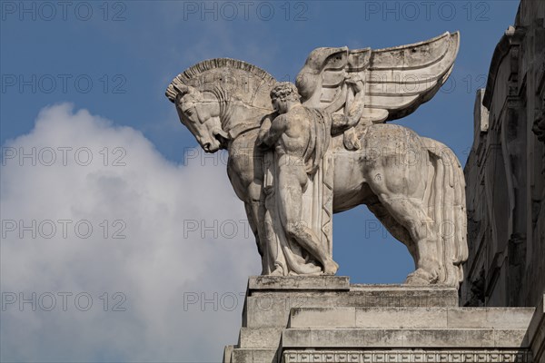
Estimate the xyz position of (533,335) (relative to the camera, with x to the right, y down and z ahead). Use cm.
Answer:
(386, 228, 3809)

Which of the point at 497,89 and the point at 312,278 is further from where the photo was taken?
the point at 497,89

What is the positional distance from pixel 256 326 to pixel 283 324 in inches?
16.9

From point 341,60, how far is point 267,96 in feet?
4.50

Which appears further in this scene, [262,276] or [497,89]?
[497,89]

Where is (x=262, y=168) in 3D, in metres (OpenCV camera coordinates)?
(-0.16, -0.22, 42.09)

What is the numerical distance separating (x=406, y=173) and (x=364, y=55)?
7.86 feet

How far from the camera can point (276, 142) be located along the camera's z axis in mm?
41844

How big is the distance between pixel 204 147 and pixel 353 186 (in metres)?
2.70

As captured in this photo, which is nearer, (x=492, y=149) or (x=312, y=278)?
(x=312, y=278)

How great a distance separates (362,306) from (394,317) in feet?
4.74

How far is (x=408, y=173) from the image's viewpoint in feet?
138

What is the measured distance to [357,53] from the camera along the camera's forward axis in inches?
1699

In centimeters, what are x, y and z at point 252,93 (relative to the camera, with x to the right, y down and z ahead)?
(-34, -146, 4306)

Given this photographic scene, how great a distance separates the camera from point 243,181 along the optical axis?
42156mm

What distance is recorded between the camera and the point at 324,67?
4309 cm

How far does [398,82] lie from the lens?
43062 mm

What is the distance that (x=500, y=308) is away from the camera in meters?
39.2

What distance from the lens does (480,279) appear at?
50281 millimetres

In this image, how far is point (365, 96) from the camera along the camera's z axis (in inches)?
1692

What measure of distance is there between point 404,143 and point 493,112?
7.67m
